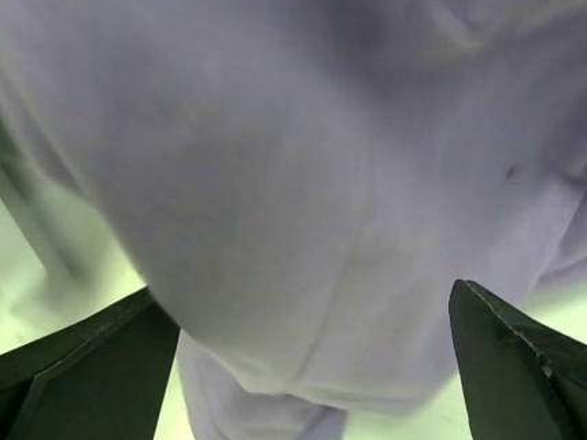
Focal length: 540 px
Measured from the camera, the closer of the spot at pixel (553, 351) and the spot at pixel (18, 250) is the spot at pixel (553, 351).
The spot at pixel (82, 309) sits deeper in the scene than the spot at pixel (552, 230), by 0.10 metres.
Between the spot at pixel (136, 311) and the spot at pixel (192, 425), the object deeper in the scene is the spot at pixel (192, 425).
A straight line from the spot at pixel (66, 396) to the spot at pixel (552, 230) would be 0.19 metres long.
The distance between the lens and the spot at pixel (66, 396) is 0.09 metres.
